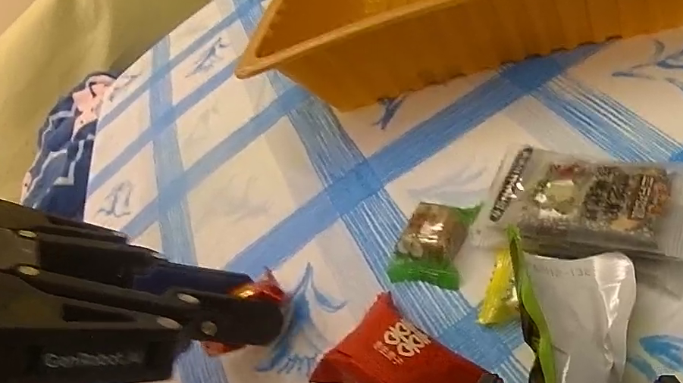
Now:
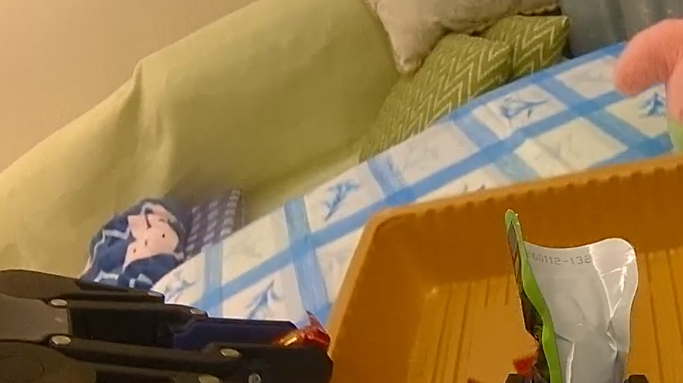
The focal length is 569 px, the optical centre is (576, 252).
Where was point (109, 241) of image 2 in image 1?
[56, 123]
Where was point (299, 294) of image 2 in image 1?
[245, 35]
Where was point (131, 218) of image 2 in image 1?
[76, 95]
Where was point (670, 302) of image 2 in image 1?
out of view
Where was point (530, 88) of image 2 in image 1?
out of view
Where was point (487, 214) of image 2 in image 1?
out of view
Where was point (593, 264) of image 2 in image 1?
moved
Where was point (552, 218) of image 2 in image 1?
out of view
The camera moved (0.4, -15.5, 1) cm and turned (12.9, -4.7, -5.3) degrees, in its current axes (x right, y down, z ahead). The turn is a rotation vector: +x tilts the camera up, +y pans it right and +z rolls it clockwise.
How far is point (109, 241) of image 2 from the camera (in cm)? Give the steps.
Same point in image 1: (56, 123)
Lens distortion: too large to triangulate
Estimated depth: about 95.5 cm
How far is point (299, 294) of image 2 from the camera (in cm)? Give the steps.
Same point in image 1: (245, 35)
Lens distortion: too large to triangulate
Estimated depth: about 46.5 cm
